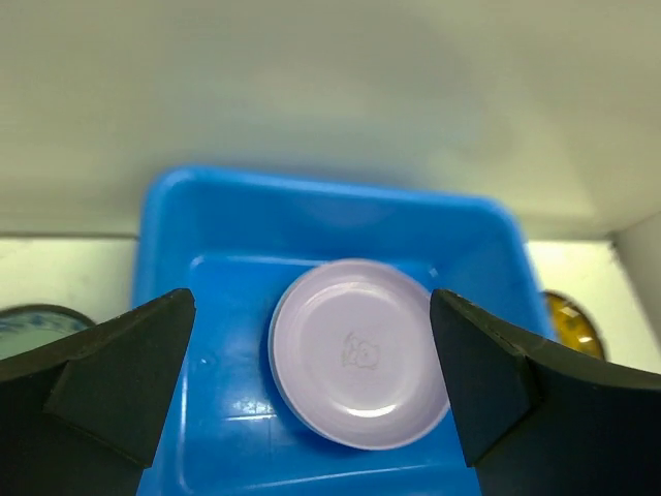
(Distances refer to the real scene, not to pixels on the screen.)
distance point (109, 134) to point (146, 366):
30 centimetres
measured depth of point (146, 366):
11 centimetres
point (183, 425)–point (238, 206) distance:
21 centimetres
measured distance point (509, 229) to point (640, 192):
29 centimetres
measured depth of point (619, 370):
7 centimetres
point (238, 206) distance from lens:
39 centimetres
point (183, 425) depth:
37 centimetres
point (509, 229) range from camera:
45 centimetres
